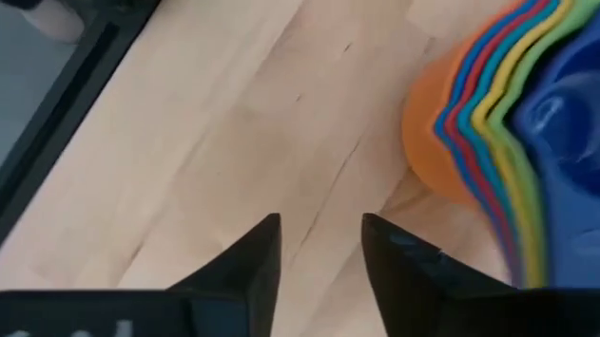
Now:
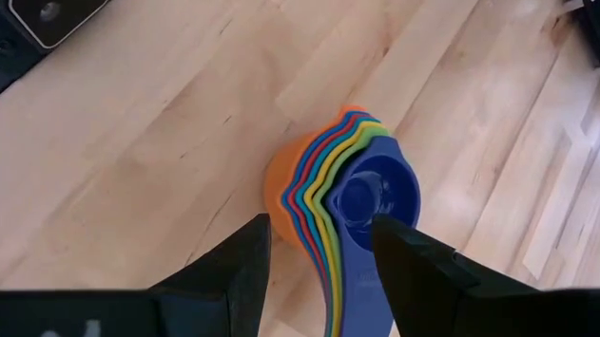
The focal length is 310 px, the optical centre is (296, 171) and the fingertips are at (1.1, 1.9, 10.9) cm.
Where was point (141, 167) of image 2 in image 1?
[255, 115]
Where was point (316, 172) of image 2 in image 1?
[489, 79]
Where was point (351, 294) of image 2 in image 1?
[563, 265]
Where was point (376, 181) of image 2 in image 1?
[598, 91]
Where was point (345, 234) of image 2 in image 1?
[551, 167]
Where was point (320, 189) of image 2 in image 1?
[501, 103]
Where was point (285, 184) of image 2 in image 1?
[438, 109]
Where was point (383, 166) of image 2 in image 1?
out of view
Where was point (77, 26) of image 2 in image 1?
out of view
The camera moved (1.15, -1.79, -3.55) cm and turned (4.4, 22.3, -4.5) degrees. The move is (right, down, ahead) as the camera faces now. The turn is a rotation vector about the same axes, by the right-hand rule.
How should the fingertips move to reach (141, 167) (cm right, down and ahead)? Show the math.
Match in image 1: (255, 115)
Lens distortion: small
Without the rotation = (255, 115) rotated by (-4.4, -22.3, 4.5) degrees = (124, 125)
Disparity in y = 125 − 167 = -42 px
Pixels from centre = 125 − 171 = -46 px
Depth = (focal length × move down − pixels from centre × move ahead) / disparity = (310 × (-1.79) − (-46) × (-3.55)) / (-42) = (-554.9 − 163.3) / (-42) = -718.2 / (-42) = 17.1 cm
Right of the camera = (x − centre x) × depth / focal length = (141 − 296) × 17.1 / 310 = -8.6 cm
Down from the camera = (y − centre y) × depth / focal length = (167 − 171) × 17.1 / 310 = -0.2 cm
Offset = (right, down, depth) − fingertips = (-8.6, -0.2, 17.1) − (1.1, 1.9, 10.9) = (-9.7, -2.1, 6.2) cm
Between the fingers? no
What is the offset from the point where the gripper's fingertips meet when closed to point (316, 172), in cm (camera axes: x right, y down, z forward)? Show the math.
Match in image 1: (489, 79)
Lens distortion: small
Without the rotation = (489, 79) rotated by (-4.4, -22.3, 4.5) degrees = (351, 124)
Disparity in y = 124 − 172 = -48 px
Pixels from centre = 124 − 171 = -47 px
Depth = (focal length × move down − pixels from centre × move ahead) / disparity = (310 × (-1.79) − (-47) × (-3.55)) / (-48) = (-554.9 − 166.85) / (-48) = -721.75 / (-48) = 15.0 cm
Right of the camera = (x − centre x) × depth / focal length = (316 − 296) × 15.0 / 310 = 1.0 cm
Down from the camera = (y − centre y) × depth / focal length = (172 − 171) × 15.0 / 310 = 0.0 cm
Offset = (right, down, depth) − fingertips = (1.0, 0.0, 15.0) − (1.1, 1.9, 10.9) = (-0.1, -1.9, 4.1) cm
Between the fingers? no
